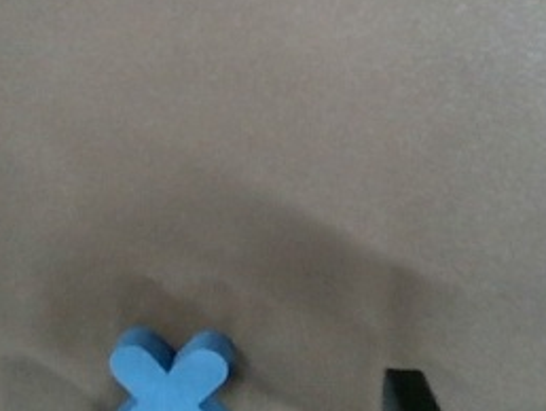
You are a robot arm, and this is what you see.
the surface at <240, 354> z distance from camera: 16.0 cm
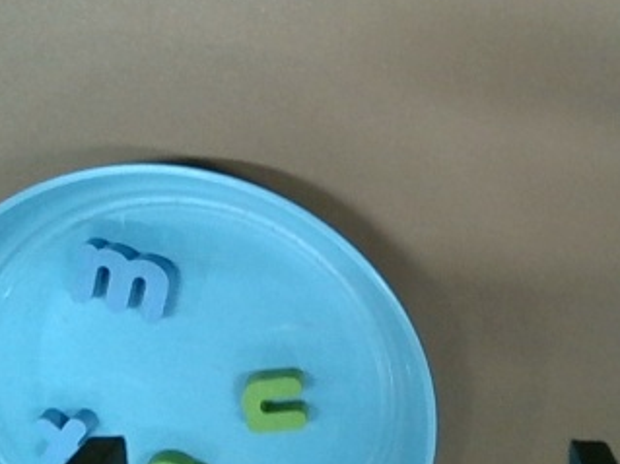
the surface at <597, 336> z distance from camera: 28.5 cm
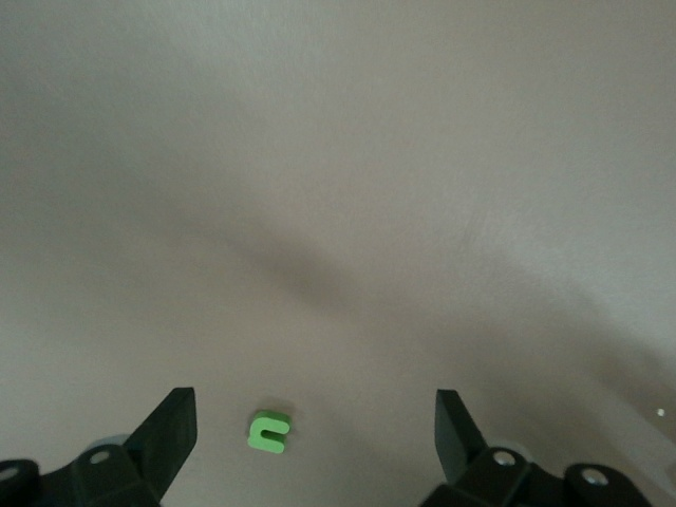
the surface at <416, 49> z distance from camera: 22.5 cm
